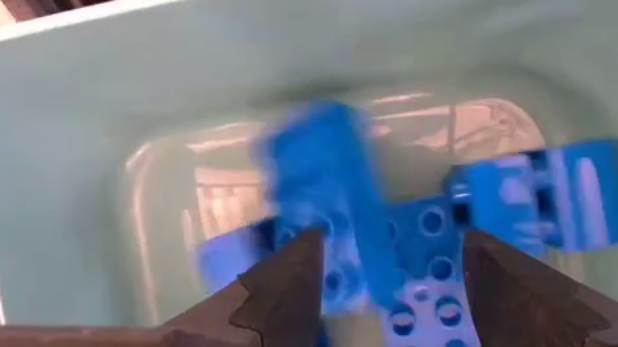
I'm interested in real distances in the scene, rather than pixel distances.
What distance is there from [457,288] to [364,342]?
0.153ft

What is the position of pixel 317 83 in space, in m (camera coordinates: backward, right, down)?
(-0.147, 0.003, -0.031)

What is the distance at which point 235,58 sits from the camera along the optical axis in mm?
120

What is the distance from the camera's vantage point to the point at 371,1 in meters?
0.10

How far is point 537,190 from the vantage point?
12.1 cm

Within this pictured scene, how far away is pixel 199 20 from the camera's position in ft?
0.32

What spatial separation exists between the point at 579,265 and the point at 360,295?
0.08 m

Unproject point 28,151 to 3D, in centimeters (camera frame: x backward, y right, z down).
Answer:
(-14.1, -8.7, -0.7)

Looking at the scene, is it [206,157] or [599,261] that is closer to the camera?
[599,261]

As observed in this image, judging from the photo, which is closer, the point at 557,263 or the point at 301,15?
the point at 301,15

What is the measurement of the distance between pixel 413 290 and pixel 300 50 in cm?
8.4

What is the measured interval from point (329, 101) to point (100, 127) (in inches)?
3.22

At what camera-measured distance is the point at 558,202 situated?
0.390ft

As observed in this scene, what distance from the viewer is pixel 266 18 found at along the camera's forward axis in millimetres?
100

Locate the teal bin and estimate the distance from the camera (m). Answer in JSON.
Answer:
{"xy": [194, 68], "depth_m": 0.125}

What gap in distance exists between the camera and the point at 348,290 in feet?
0.44

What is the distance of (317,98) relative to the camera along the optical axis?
16.0 cm

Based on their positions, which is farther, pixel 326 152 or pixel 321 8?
pixel 326 152
